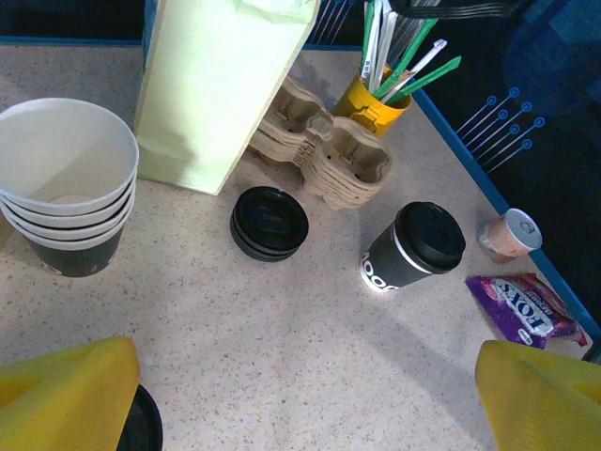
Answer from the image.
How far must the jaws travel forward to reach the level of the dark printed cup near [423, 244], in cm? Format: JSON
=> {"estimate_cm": 27.1}
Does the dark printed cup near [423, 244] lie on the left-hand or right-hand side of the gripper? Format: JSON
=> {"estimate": "right"}
